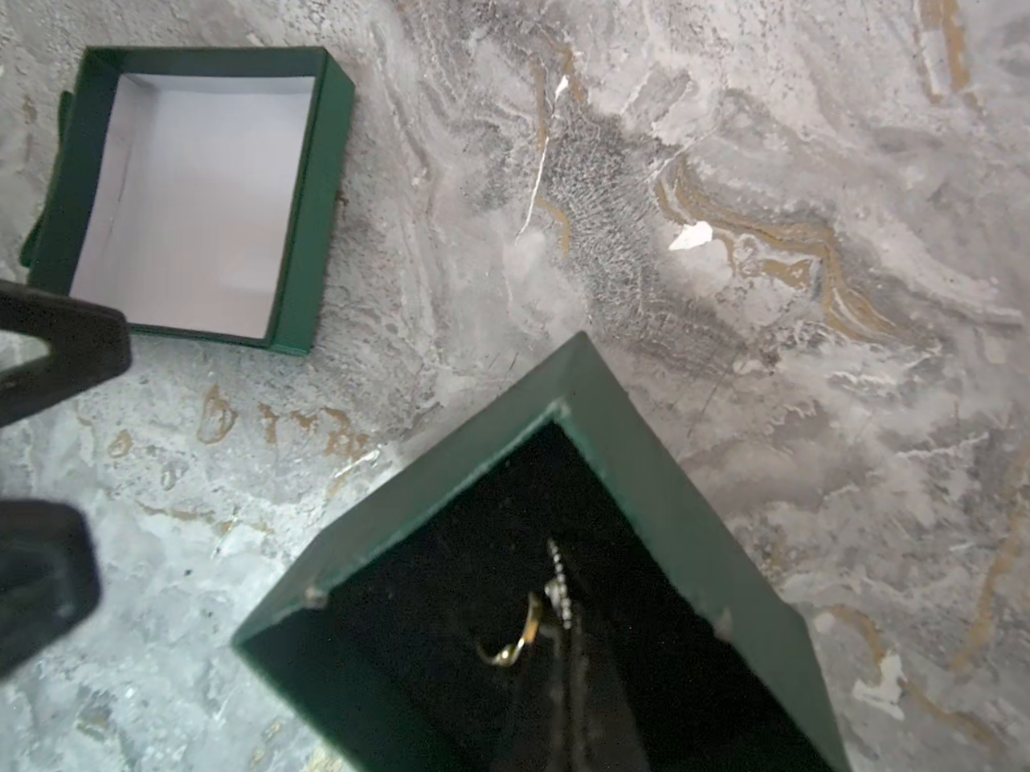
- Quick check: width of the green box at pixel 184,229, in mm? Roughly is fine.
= 91
